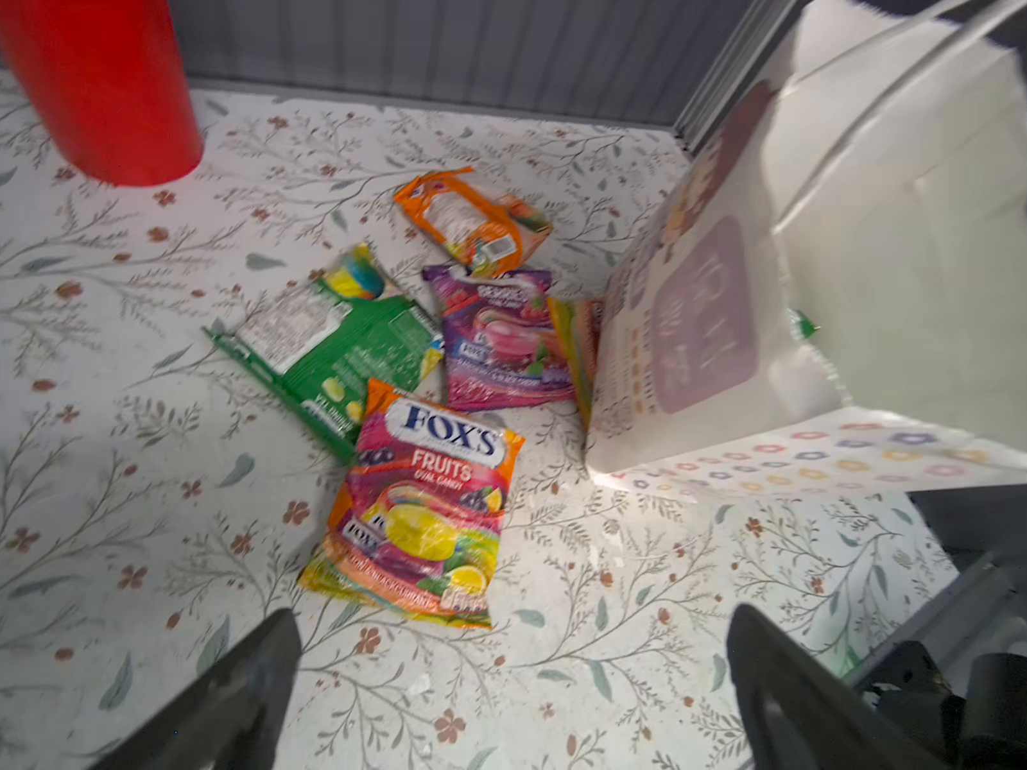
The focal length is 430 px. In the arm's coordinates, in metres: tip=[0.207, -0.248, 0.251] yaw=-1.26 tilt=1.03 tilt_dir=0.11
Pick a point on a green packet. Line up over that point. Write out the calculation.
Green packet: at (343, 332)
Spot straight below the gripper: (395, 653)
Error right in the image ≈ -0.071 m
Error up in the image ≈ 0.205 m
Image right, in the arm's axes = (cos(yaw), sin(yaw)) = (cos(-1.26), sin(-1.26)) = (0.306, -0.952)
Image up, in the arm's axes = (-sin(yaw), cos(yaw)) = (0.952, 0.306)
Move = error right × image right + error up × image up = -0.071 × (0.306, -0.952) + 0.205 × (0.952, 0.306) = (0.173, 0.130) m
Goal = tip + move = (0.207, -0.248) + (0.173, 0.130) = (0.380, -0.118) m
Distance to move = √(0.173² + 0.130²) = 0.216 m
Lined up already (within 0.02 m)? 0.216 ≥ 0.02, so no
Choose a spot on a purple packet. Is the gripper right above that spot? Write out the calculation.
Purple packet: at (506, 362)
Spot straight below the gripper: (395, 653)
Error right in the image ≈ 0.068 m
Error up in the image ≈ 0.211 m
Image right, in the arm's axes = (cos(yaw), sin(yaw)) = (cos(-1.26), sin(-1.26)) = (0.306, -0.952)
Image up, in the arm's axes = (-sin(yaw), cos(yaw)) = (0.952, 0.306)
Move = error right × image right + error up × image up = 0.068 × (0.306, -0.952) + 0.211 × (0.952, 0.306) = (0.222, 0.000) m
Goal = tip + move = (0.207, -0.248) + (0.222, 0.000) = (0.429, -0.248) m
Distance to move = √(0.222² + 0.000²) = 0.222 m
Lined up (within 0.02 m)? 0.222 ≥ 0.02, so no
